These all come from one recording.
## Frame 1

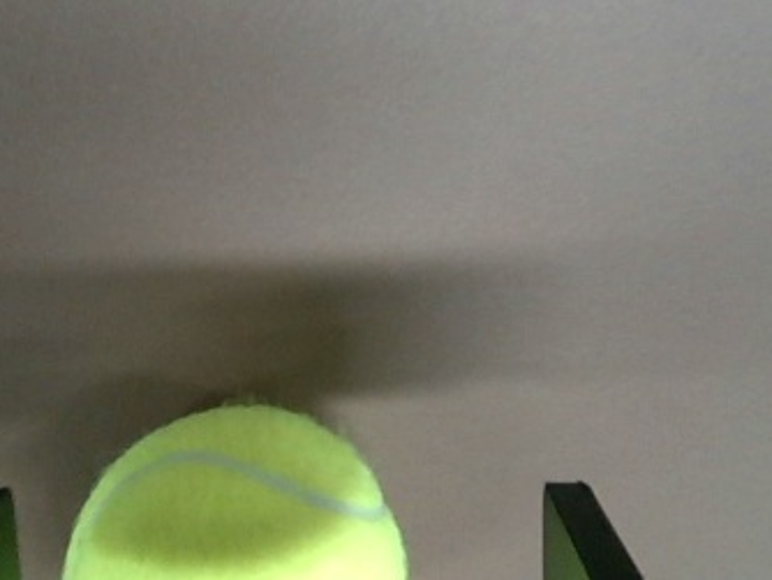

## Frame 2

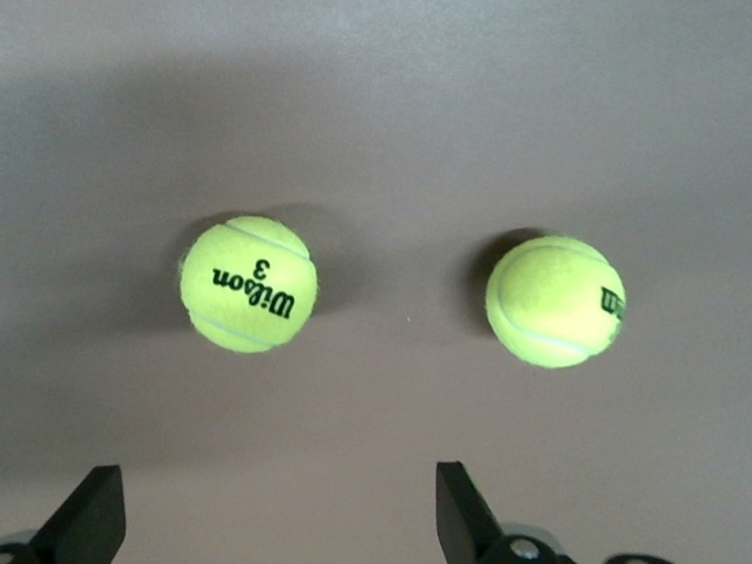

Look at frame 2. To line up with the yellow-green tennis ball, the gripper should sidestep right.
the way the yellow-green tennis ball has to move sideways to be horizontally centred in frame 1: right.
